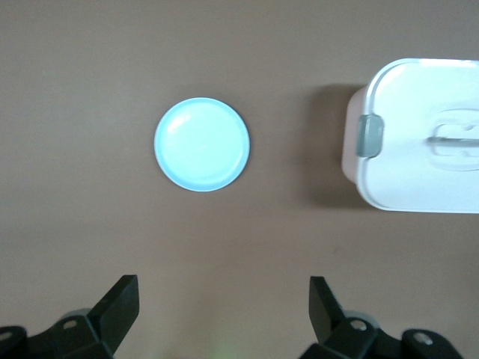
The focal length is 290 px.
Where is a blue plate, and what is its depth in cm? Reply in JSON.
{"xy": [202, 143], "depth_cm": 58.5}
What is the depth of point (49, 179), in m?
0.594
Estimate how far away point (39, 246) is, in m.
0.619
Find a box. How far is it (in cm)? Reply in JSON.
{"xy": [411, 134], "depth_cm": 45.0}
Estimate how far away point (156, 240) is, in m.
0.626
